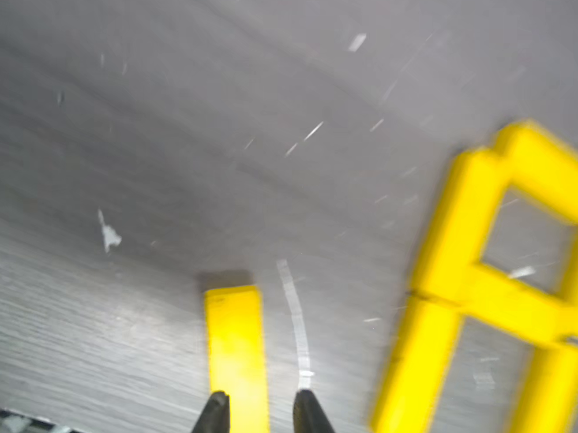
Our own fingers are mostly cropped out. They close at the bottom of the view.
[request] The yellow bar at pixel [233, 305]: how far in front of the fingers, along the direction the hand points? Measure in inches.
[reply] around 2.3 in
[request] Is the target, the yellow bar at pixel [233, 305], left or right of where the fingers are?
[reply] left
